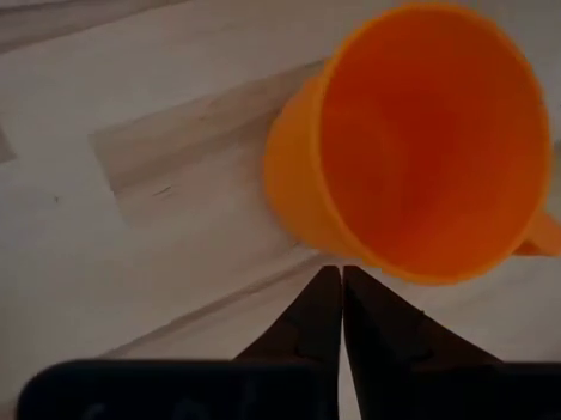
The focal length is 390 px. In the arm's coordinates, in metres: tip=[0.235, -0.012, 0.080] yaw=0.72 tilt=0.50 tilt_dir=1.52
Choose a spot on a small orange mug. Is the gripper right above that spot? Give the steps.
Small orange mug: at (409, 148)
Where the gripper would land: (264, 259)
Error right in the image ≈ 0.051 m
Error up in the image ≈ 0.049 m
Image right, in the arm's axes = (cos(yaw), sin(yaw)) = (cos(0.72), sin(0.72)) = (0.752, 0.659)
Image up, in the arm's axes = (-sin(yaw), cos(yaw)) = (-0.659, 0.752)
Move = error right × image right + error up × image up = 0.051 × (0.752, 0.659) + 0.049 × (-0.659, 0.752) = (0.006, 0.070) m
Goal = tip + move = (0.235, -0.012) + (0.006, 0.070) = (0.241, 0.058) m
Distance to move = √(0.006² + 0.070²) = 0.070 m
Lined up (within 0.02 m)? 0.070 ≥ 0.02, so no
